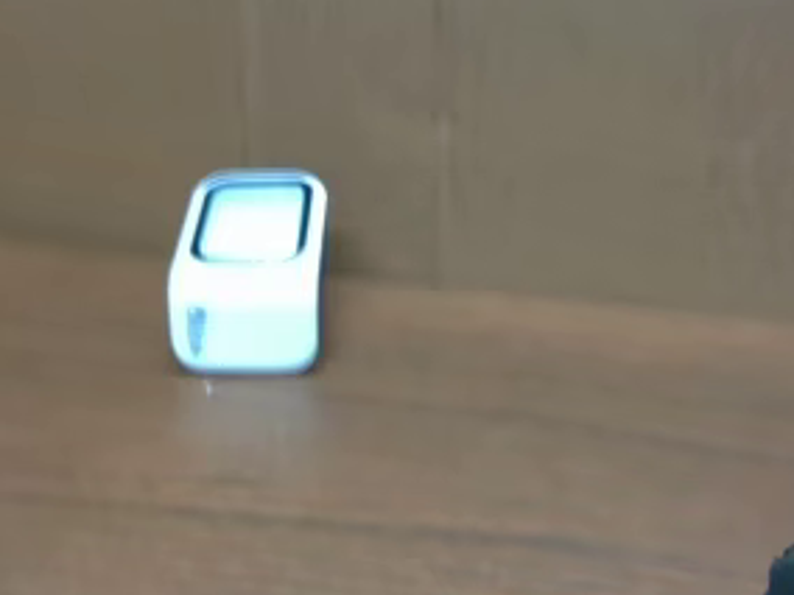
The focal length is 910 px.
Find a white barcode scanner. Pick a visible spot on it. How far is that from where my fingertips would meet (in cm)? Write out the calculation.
Where the fingertips would meet: pixel (331, 586), depth ≈ 9.5 cm
White barcode scanner: pixel (244, 275), depth ≈ 54.0 cm
Ahead = object depth − fingertip depth = 54.0 − 9.5 = 44.5 cm
Right of the fingertips ≈ -5.2 cm
Down from the fingertips ≈ -2.2 cm
Total distance = √(ahead² + right² + down²) = √(44.5² + (-5.2)² + (-2.2)²) = 44.9 cm
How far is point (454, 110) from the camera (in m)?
0.62
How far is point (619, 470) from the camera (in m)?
0.45
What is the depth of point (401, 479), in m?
0.45
